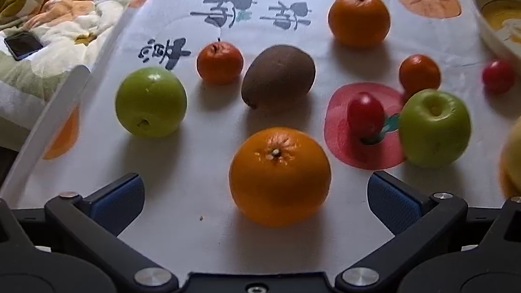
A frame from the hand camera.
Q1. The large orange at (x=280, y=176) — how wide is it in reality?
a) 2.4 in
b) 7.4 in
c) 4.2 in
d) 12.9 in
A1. a) 2.4 in

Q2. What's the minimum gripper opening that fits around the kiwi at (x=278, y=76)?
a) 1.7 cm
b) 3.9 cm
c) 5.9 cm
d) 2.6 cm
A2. c) 5.9 cm

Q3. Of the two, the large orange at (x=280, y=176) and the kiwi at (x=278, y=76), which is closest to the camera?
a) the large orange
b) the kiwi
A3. a) the large orange

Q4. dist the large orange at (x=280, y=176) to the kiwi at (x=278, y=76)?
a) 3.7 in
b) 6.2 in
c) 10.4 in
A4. a) 3.7 in

